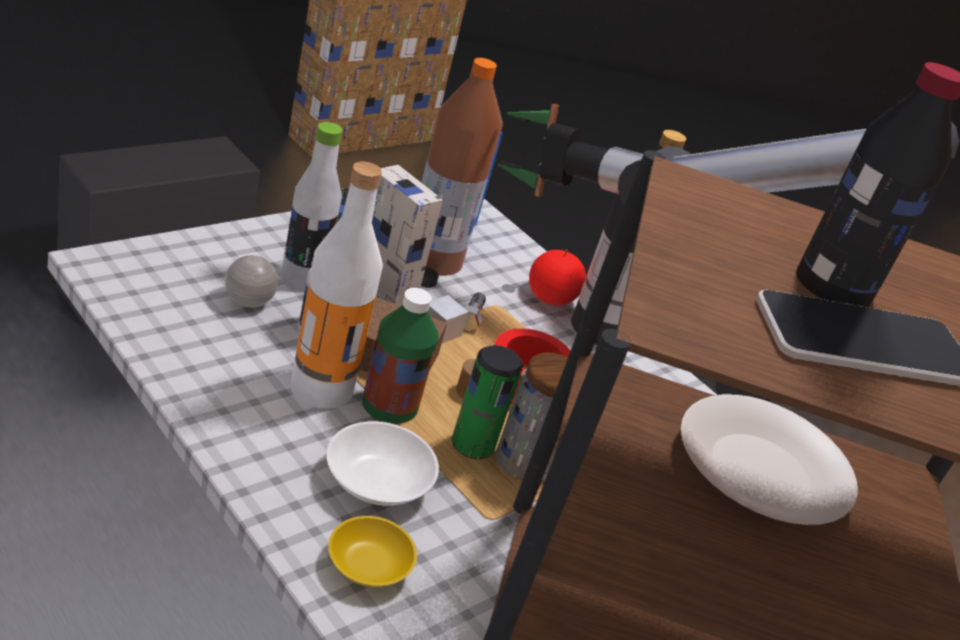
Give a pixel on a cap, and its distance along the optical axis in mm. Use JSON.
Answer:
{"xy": [429, 278], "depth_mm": 1504}

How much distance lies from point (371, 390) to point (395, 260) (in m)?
0.212

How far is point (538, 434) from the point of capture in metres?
1.183

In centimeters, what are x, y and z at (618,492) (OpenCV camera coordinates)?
(11.8, 14.7, 90.9)

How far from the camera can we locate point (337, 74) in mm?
3264

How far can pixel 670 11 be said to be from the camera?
14.972 feet

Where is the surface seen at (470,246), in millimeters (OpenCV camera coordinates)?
(-14, -112, 1626)

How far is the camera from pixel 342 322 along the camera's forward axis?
1.179m

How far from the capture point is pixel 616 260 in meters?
0.994

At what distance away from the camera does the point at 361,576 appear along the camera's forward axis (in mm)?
1059

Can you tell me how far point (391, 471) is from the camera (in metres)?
1.188

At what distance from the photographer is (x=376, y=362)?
1.222 meters

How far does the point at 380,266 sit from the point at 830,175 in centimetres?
49.6

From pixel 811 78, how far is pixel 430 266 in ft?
12.406

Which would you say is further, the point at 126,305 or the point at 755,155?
the point at 126,305

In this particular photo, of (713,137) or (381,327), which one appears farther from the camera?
(713,137)

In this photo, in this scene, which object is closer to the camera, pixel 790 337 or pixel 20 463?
pixel 790 337

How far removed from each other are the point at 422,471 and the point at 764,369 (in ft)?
1.824
